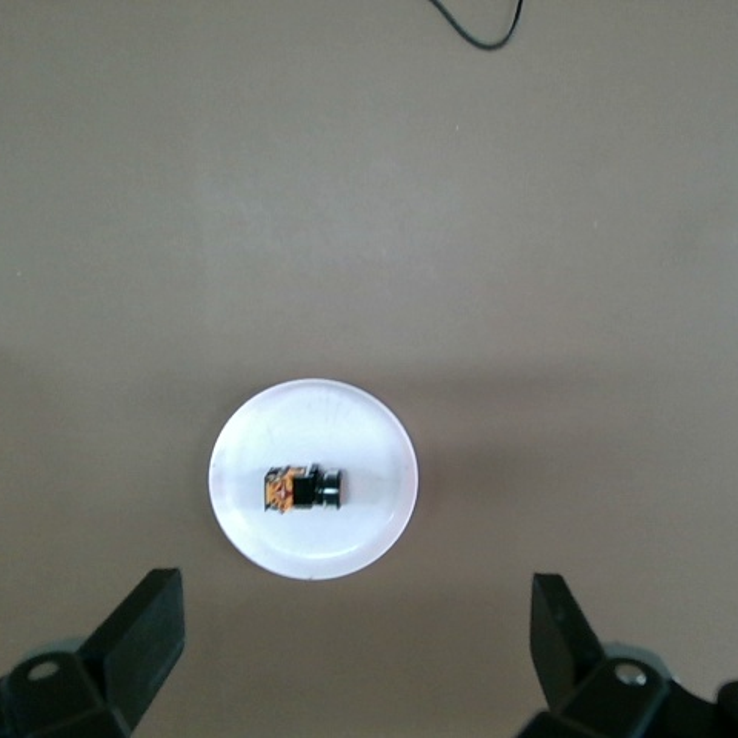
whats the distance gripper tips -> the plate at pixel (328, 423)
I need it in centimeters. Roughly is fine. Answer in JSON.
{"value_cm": 38}
